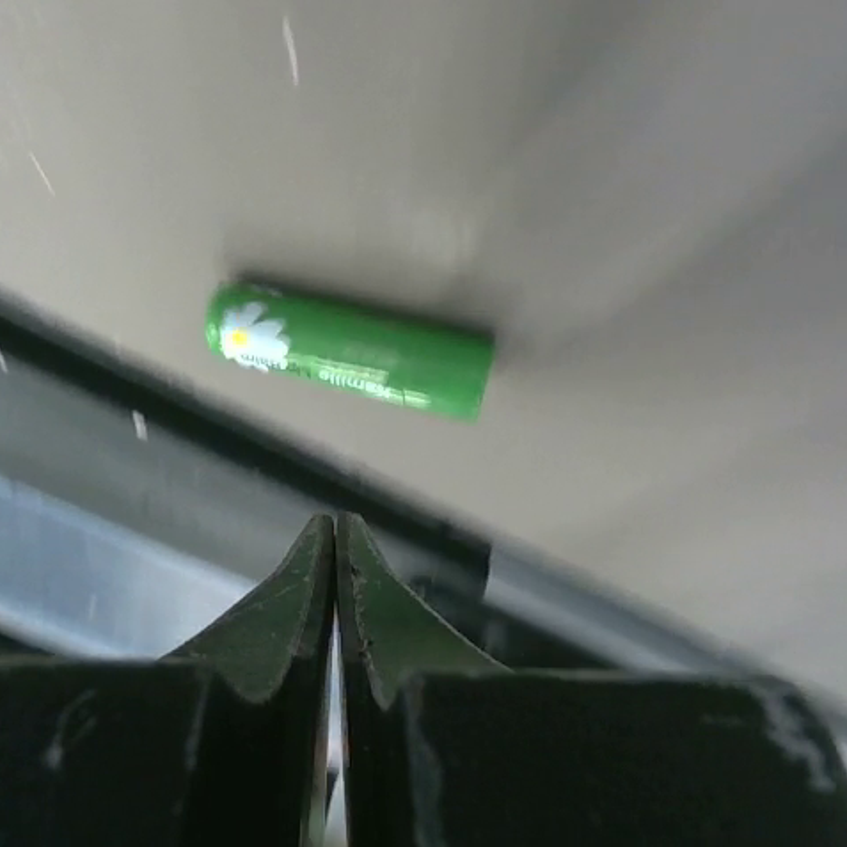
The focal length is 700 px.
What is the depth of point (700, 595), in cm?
24.7
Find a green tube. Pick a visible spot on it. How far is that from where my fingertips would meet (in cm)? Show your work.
Where the fingertips would meet: pixel (335, 526), depth: about 14.9 cm
Green tube: pixel (350, 348), depth: about 16.9 cm
Ahead = object depth - fingertip depth = 16.9 - 14.9 = 2.0 cm
Right of the fingertips: about 0.3 cm
Down from the fingertips: about -4.0 cm
Straight-line distance = sqrt(ahead^2 + right^2 + down^2) = sqrt(2.0^2 + 0.3^2 + (-4.0)^2) = 4.5 cm
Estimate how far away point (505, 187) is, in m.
0.129
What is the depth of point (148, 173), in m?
0.152
